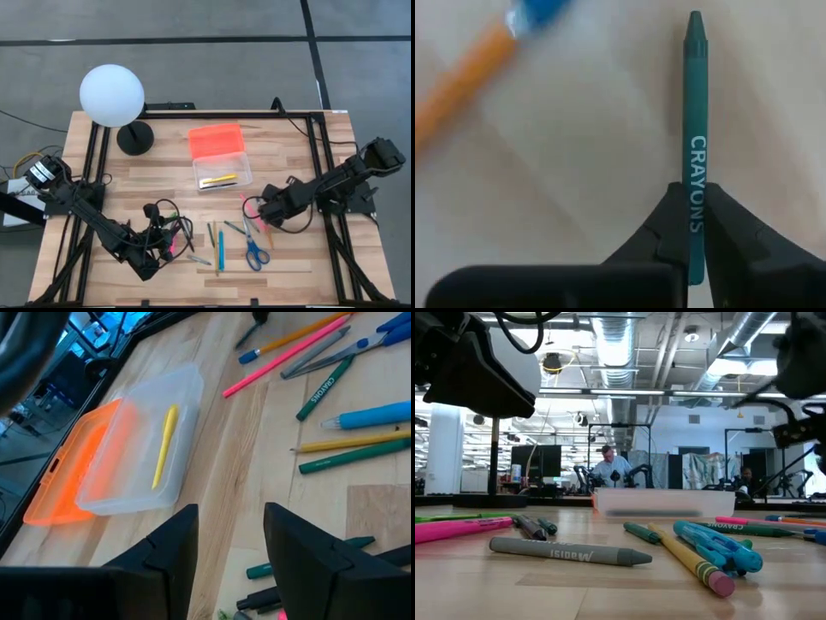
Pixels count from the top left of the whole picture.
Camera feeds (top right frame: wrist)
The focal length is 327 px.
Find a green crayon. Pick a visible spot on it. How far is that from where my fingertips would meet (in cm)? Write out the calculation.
Where the fingertips would meet: at (692, 198), depth ≈ 10.9 cm
Green crayon: at (695, 110), depth ≈ 10.3 cm
Ahead = object depth - fingertip depth = 10.3 - 10.9 = -0.6 cm
Right of the fingertips ≈ 0.1 cm
Down from the fingertips ≈ -2.9 cm
Total distance = sqrt(ahead^2 + right^2 + down^2) = sqrt((-0.6)^2 + 0.1^2 + (-2.9)^2) = 3.0 cm
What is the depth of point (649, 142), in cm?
11.6
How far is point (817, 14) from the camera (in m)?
0.126
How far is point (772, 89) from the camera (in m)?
0.126
